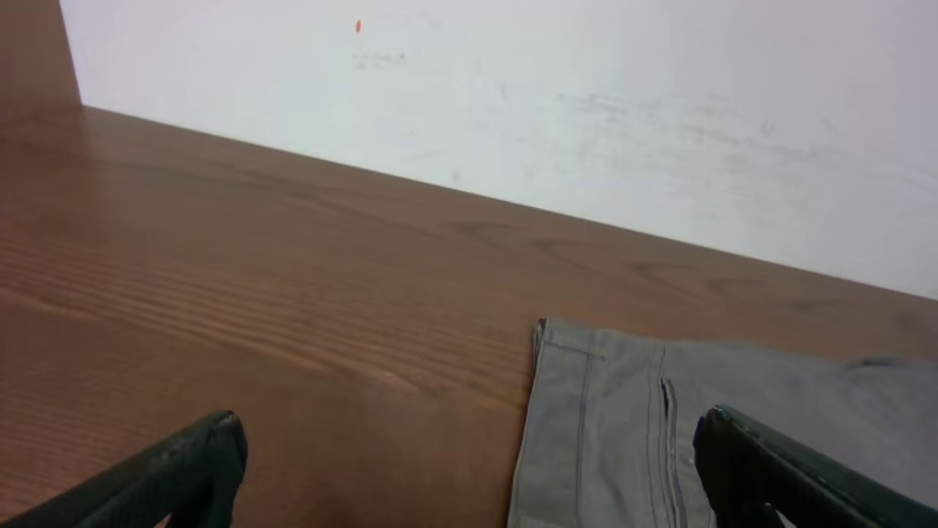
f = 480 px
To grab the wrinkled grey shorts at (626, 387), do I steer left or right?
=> Right, as far as I can tell.
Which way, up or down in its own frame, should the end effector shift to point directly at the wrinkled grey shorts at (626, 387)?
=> The gripper should go down.
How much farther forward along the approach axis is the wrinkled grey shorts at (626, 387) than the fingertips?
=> About 0.214 meters along the axis.
